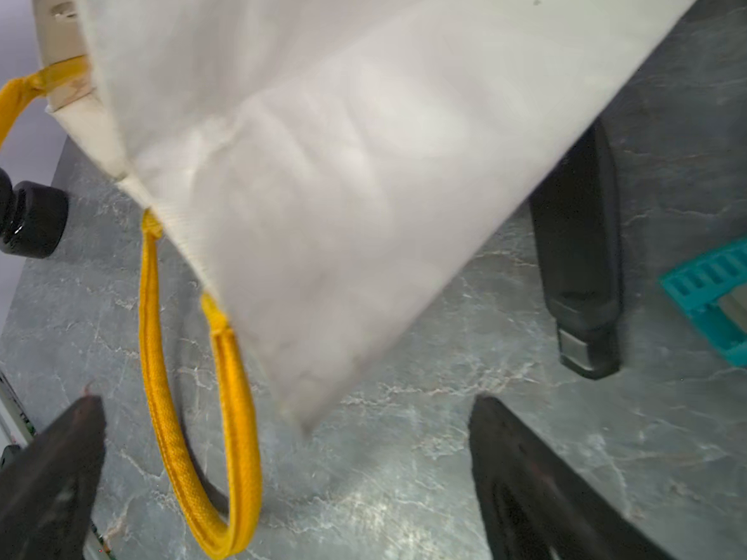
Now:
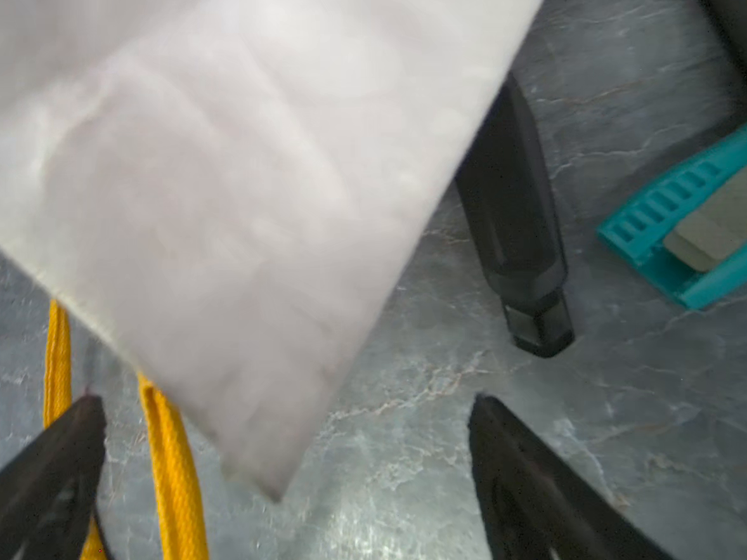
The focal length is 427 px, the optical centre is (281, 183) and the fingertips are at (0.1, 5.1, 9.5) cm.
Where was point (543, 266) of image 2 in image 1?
[599, 301]
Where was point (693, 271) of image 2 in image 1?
[741, 333]
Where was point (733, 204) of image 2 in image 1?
out of view
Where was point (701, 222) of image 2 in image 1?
out of view
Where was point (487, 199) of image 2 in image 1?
[558, 233]
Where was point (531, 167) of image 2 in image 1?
[604, 212]
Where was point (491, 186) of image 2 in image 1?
[562, 223]
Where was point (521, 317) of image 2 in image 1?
[573, 341]
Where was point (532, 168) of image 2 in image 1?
[605, 213]
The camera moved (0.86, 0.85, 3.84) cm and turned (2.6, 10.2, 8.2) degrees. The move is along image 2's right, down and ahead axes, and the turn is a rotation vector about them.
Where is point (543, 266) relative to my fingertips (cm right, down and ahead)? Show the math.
Match in image 1: (599, 301)
Lens distortion: small
With the camera's turn undone = (599, 301) rotated by (-2.6, -10.2, -8.2) degrees = (509, 271)
Disparity in x = 509 - 543 = -34 px
Pixels from centre = 509 - 281 = 228 px
Depth = (focal length * move right - pixels from centre * move ahead) / disparity = (427 * 0.86 - 228 * 3.84) / (-34) = (367.22 - 875.52) / (-34) = -508.3 / (-34) = 15.0 cm
Right of the camera ≈ 9.2 cm
Down from the camera ≈ 2.7 cm
From the fingertips = (right, down, depth) - fingertips = (9.2, 2.7, 15.0) - (0.1, 5.1, 9.5) = (9.1, -2.4, 5.5) cm
Between the fingers? no
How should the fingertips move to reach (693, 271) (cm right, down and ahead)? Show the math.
Match in image 1: (741, 333)
Lens distortion: small
With the camera's turn undone = (741, 333) rotated by (-2.6, -10.2, -8.2) degrees = (621, 277)
Disparity in x = 621 - 693 = -72 px
Pixels from centre = 621 - 281 = 340 px
Depth = (focal length * move right - pixels from centre * move ahead) / disparity = (427 * 0.86 - 340 * 3.84) / (-72) = (367.22 - 1305.6) / (-72) = -938.38 / (-72) = 13.0 cm
Right of the camera ≈ 12.6 cm
Down from the camera ≈ 2.5 cm
From the fingertips = (right, down, depth) - fingertips = (12.6, 2.5, 13.0) - (0.1, 5.1, 9.5) = (12.5, -2.6, 3.5) cm
Between the fingers? no
